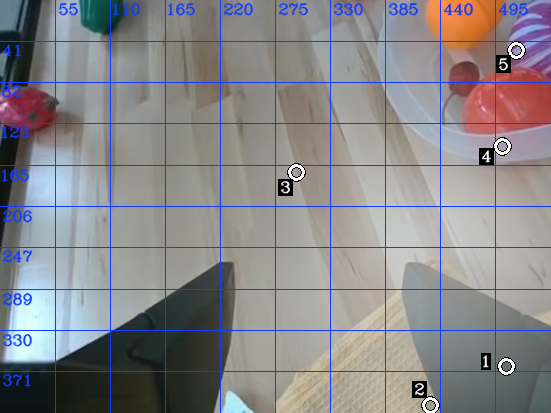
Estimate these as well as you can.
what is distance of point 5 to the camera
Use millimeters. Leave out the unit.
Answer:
255
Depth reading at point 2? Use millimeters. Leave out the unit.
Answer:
193
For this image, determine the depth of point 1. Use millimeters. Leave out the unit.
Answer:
63
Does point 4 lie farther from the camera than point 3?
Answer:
nope
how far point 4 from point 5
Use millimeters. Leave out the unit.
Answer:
67
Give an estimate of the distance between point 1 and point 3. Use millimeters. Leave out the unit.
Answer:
274
